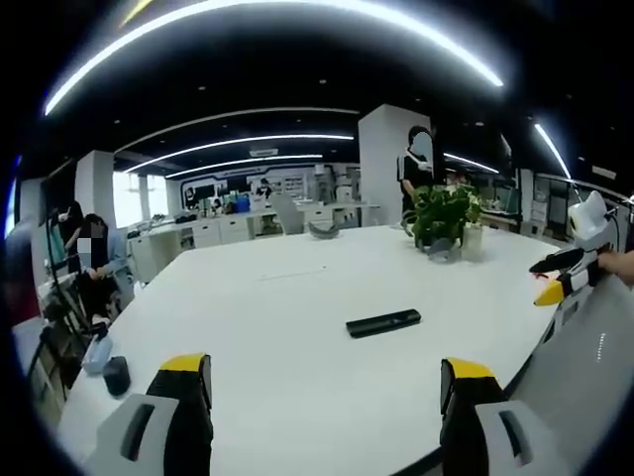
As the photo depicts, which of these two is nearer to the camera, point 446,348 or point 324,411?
point 324,411

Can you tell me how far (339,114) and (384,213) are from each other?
2.18 metres

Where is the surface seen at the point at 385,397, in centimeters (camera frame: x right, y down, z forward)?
(7.8, 18.8, 22.7)

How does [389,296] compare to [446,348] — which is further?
[389,296]

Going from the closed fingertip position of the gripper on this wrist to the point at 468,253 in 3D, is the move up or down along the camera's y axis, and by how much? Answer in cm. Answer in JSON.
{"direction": "up", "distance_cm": 6.1}

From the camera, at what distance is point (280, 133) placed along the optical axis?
396.7 cm

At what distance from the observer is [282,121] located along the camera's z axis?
353.7 centimetres

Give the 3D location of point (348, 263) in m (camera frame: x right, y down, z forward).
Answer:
(0.072, 0.025, 0.720)

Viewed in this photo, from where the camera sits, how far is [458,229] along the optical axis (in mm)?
699

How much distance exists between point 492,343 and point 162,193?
6.66 m

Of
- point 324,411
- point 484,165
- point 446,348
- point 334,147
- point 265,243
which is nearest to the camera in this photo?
point 324,411

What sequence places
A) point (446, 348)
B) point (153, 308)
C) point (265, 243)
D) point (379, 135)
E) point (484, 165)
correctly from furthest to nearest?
point (484, 165), point (379, 135), point (265, 243), point (153, 308), point (446, 348)

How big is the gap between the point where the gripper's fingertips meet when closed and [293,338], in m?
0.27

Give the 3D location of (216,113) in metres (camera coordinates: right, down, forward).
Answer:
(-2.019, -2.593, 2.759)

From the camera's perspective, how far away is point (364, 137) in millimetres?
3273

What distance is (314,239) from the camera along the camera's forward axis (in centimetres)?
107.7

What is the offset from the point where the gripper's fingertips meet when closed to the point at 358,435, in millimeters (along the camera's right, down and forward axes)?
(38, 157, 50)

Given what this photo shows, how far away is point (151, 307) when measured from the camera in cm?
43.6

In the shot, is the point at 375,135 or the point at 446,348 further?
the point at 375,135

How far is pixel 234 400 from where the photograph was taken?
0.22 metres

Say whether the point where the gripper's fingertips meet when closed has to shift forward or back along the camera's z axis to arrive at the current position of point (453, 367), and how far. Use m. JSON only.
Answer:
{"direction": "back", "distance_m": 0.041}

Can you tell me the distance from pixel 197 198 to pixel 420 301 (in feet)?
18.89

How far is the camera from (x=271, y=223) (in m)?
3.77

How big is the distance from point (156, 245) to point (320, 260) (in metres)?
2.94

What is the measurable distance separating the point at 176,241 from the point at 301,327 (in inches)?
137.78

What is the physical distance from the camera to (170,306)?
1.486 feet

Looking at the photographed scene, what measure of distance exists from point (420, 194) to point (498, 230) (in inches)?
37.05
